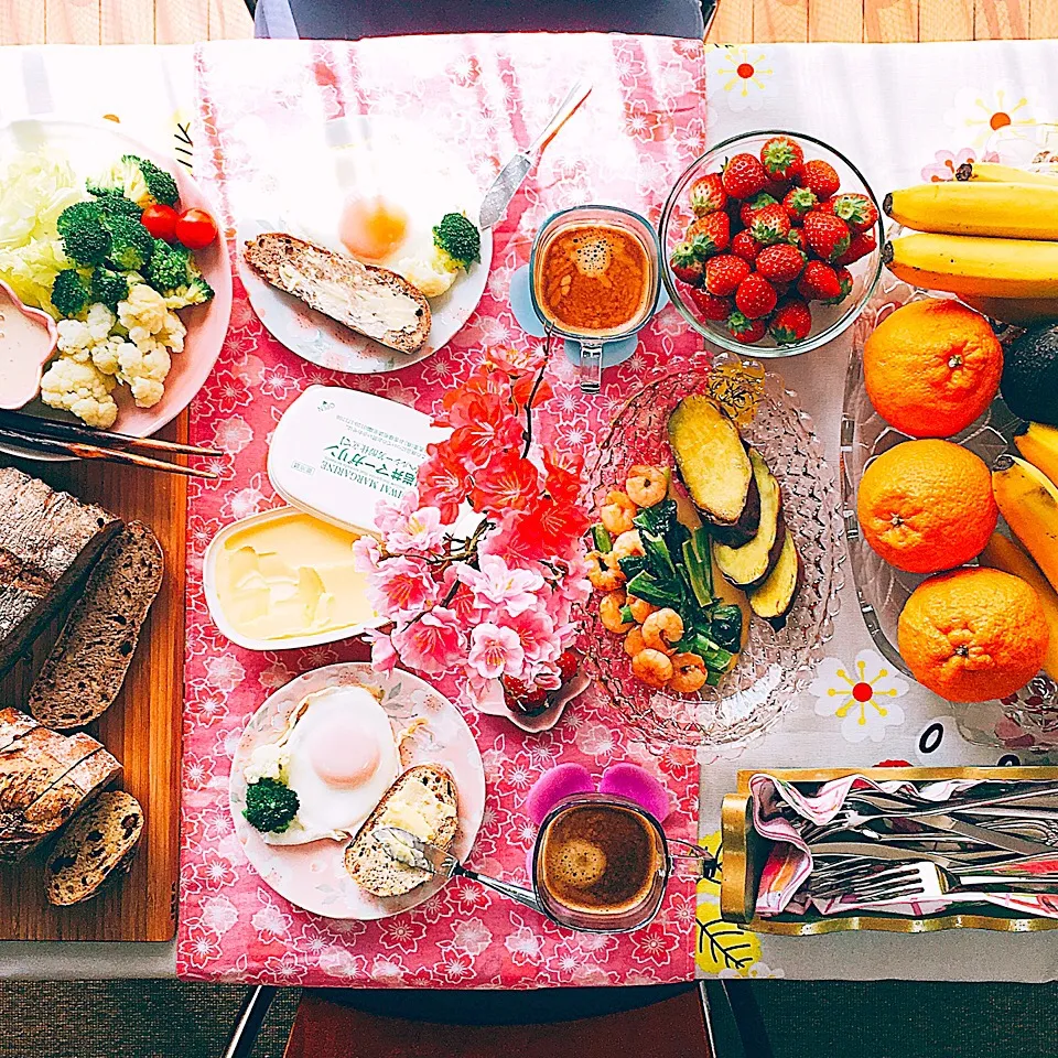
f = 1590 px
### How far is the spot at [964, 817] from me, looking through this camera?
123 centimetres

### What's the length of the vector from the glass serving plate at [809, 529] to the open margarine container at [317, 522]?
39 centimetres

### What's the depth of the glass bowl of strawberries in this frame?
116 centimetres

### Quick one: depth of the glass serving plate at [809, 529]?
125 centimetres

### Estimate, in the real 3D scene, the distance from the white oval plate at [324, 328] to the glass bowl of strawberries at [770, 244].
36 centimetres

